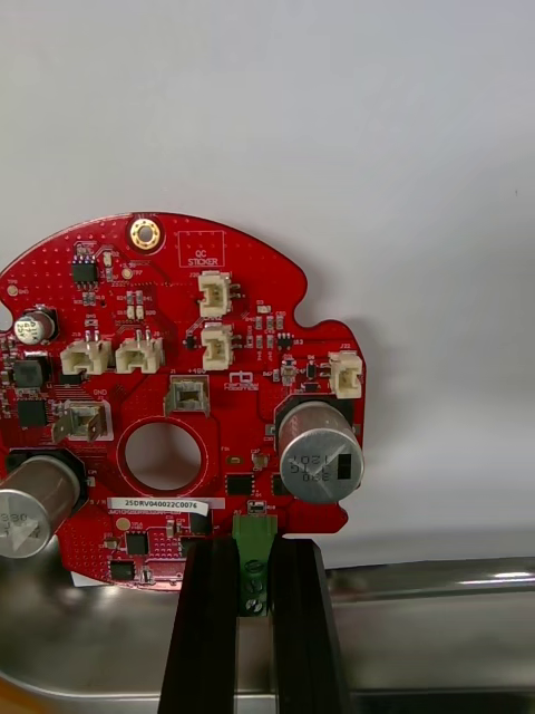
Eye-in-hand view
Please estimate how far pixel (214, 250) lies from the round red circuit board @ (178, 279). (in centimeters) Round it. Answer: 1
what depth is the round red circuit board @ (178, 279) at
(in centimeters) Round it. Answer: 9
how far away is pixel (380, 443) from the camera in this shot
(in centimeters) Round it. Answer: 11
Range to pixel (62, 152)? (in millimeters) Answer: 98
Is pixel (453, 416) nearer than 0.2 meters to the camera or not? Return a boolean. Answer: True
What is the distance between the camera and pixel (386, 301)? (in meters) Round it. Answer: 0.10
